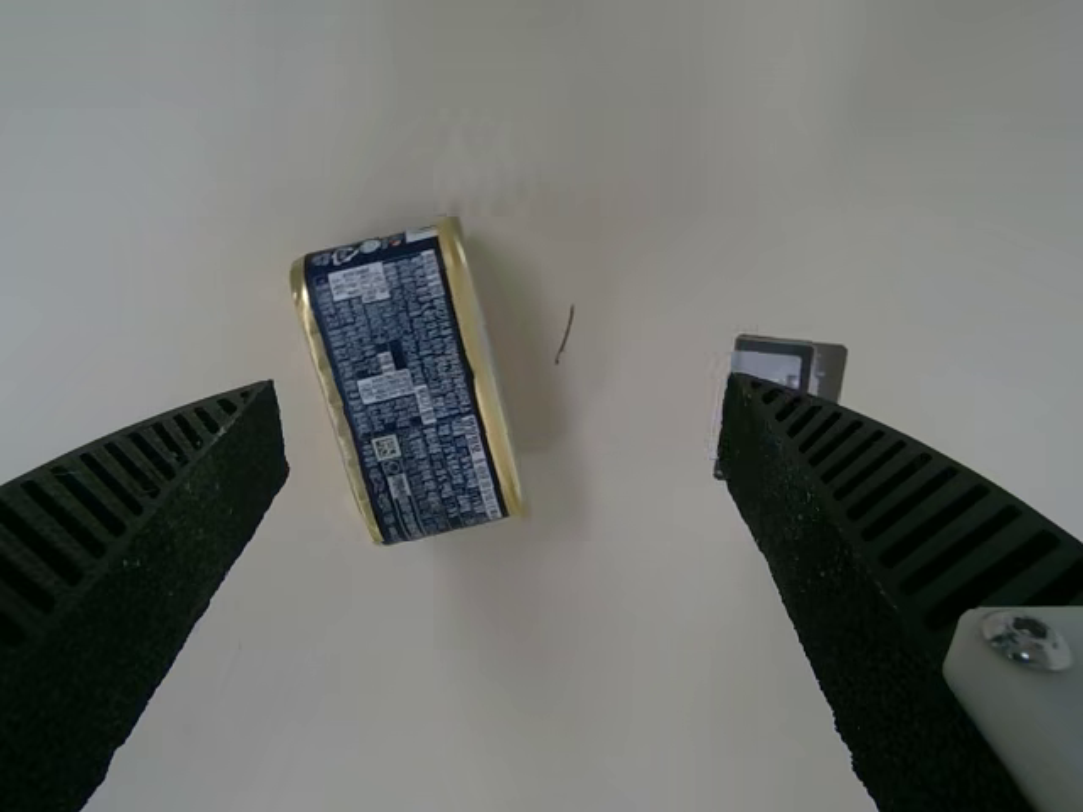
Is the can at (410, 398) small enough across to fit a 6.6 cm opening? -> Yes.
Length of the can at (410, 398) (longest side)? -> ~9.1 cm.
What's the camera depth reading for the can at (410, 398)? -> ~19.4 cm.
